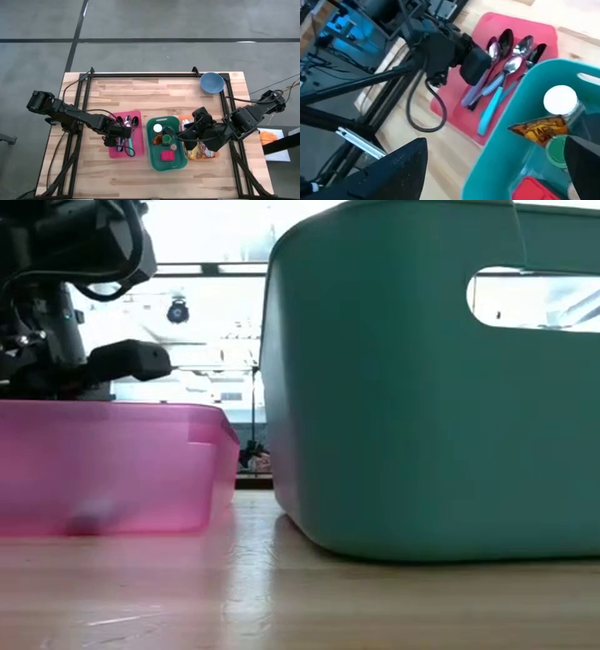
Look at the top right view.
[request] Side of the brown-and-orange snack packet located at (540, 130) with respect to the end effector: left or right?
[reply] Right!
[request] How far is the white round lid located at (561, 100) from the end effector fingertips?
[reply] I estimate 0.251 m.
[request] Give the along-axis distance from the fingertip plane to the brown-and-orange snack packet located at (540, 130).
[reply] Something like 0.234 m.
